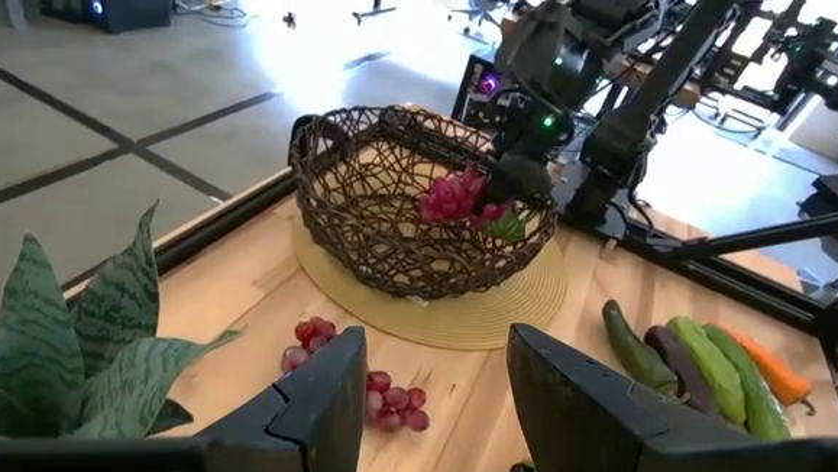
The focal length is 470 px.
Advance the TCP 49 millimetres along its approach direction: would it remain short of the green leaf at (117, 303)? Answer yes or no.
Yes.
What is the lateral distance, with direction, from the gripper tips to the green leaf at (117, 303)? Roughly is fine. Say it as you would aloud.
One hundred forty-seven millimetres to the left.
